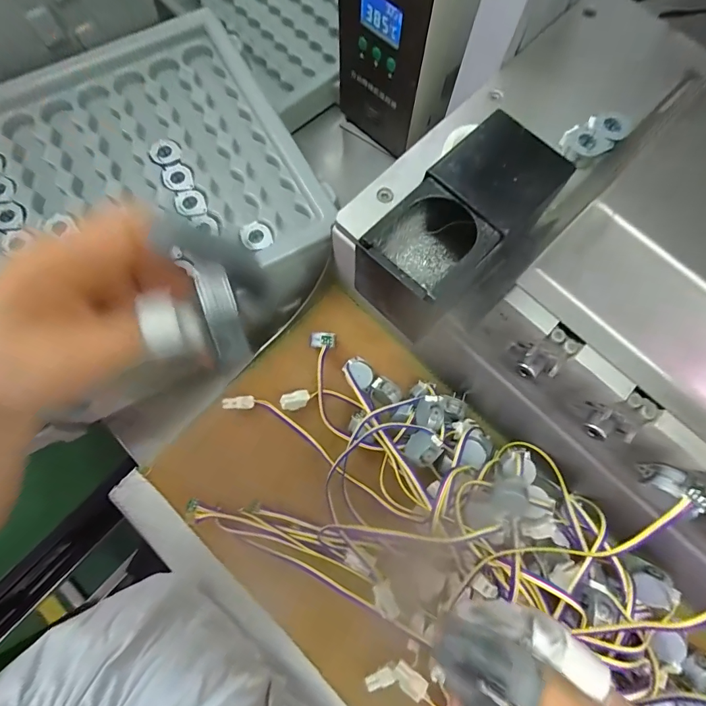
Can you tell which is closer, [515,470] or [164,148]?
[515,470]

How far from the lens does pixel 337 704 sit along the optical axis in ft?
0.94

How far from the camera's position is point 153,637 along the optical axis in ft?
0.71

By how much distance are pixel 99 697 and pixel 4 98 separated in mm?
490

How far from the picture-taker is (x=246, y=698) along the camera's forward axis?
213 mm

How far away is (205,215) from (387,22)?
0.827 feet

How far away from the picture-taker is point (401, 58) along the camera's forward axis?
374 millimetres

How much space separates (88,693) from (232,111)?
436 mm

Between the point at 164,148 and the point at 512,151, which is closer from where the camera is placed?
the point at 512,151

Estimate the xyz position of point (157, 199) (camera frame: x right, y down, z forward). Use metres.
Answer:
(-0.177, -0.138, 0.343)

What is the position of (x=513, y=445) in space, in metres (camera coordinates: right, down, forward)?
(0.125, 0.072, 0.297)

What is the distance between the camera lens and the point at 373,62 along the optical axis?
1.313 feet

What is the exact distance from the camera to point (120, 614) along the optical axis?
21.5 centimetres

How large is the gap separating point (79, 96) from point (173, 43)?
105 millimetres

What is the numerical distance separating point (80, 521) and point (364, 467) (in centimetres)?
42.0

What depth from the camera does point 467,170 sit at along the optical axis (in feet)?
0.65

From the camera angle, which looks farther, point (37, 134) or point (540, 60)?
point (37, 134)

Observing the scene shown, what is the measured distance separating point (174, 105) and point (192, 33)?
8.0 cm

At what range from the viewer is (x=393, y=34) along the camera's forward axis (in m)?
0.36

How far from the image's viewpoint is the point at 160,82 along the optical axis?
37.5cm

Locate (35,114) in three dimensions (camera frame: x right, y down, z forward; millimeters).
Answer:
(-303, -228, 363)

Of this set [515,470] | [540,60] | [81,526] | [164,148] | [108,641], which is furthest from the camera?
[81,526]

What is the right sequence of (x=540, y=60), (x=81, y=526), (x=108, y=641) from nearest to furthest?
(x=108, y=641)
(x=540, y=60)
(x=81, y=526)
